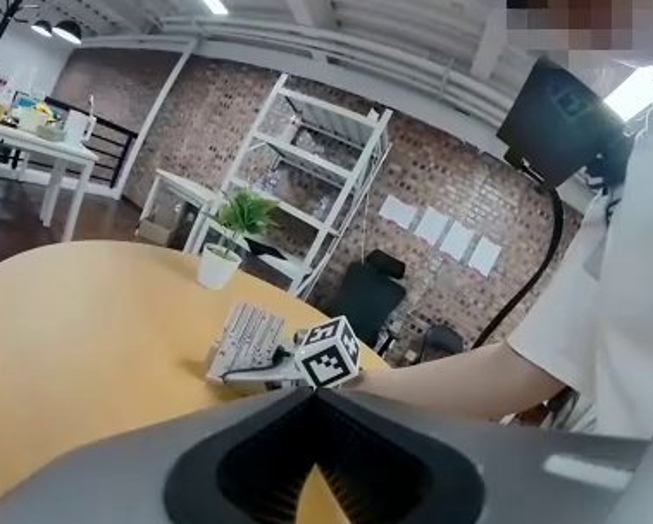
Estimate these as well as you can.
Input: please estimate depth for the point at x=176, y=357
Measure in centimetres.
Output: Around 36.7 cm.
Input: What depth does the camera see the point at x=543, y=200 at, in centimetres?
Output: Around 214.6 cm.
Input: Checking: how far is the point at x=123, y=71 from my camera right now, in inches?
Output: Around 127.2 in.
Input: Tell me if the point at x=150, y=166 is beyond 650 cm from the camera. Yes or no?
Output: No.
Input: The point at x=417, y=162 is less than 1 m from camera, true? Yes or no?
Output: No.
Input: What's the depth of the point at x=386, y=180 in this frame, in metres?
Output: Around 2.491 m.
